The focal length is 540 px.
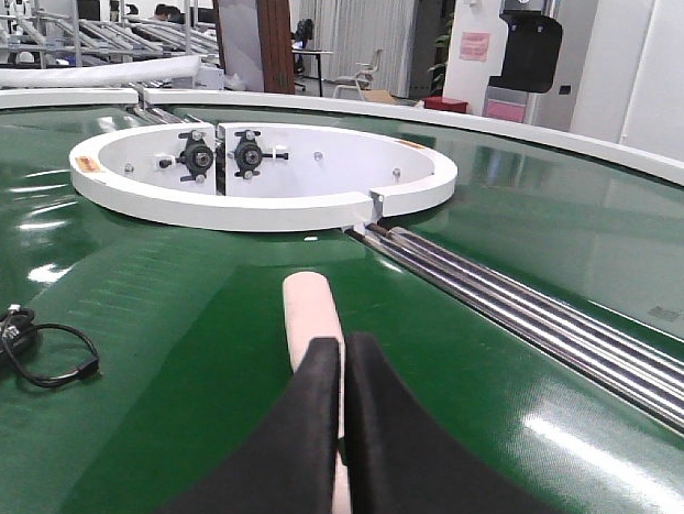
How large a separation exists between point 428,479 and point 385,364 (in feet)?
0.111

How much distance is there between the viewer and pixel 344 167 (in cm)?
119.3

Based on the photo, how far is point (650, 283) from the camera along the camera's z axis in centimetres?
64.5

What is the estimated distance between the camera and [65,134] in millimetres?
1116

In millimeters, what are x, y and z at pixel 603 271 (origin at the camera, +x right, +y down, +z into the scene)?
(317, 17, 667)

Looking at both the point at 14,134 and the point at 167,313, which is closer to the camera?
the point at 167,313

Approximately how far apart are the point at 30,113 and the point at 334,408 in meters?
1.443

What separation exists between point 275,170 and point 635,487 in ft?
3.233

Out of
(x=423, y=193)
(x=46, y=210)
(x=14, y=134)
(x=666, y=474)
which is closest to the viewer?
(x=666, y=474)

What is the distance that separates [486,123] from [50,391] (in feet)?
4.623

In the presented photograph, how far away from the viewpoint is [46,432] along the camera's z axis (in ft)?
1.136

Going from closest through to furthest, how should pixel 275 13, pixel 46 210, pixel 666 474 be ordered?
pixel 666 474, pixel 46 210, pixel 275 13

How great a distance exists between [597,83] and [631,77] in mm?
209

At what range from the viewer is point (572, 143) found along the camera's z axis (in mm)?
1389

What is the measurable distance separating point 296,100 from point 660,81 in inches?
103.08

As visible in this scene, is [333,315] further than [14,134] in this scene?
No

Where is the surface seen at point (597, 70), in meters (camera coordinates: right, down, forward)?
(1.658, -1.209, 3.521)

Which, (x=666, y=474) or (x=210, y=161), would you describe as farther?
(x=210, y=161)

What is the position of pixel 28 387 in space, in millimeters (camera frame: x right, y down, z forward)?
(-219, 91, 384)

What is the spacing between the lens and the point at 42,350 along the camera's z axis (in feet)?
1.398

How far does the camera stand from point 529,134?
149.1cm

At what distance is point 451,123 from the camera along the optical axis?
1619mm

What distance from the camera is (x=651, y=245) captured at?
767 mm
